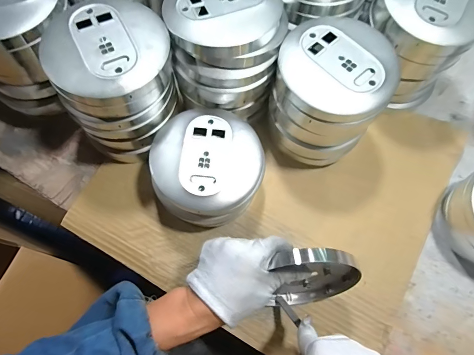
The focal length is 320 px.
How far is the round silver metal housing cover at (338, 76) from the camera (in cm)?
37.9
